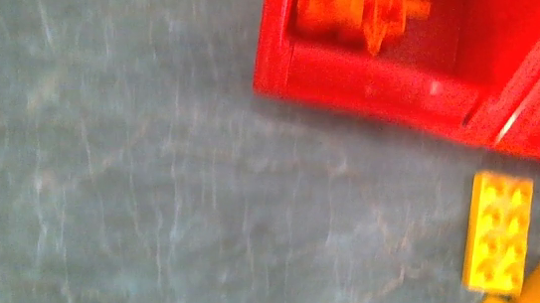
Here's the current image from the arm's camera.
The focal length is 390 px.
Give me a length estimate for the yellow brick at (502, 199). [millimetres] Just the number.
64
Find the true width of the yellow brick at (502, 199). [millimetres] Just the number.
34
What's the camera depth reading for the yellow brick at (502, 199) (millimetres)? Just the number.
217
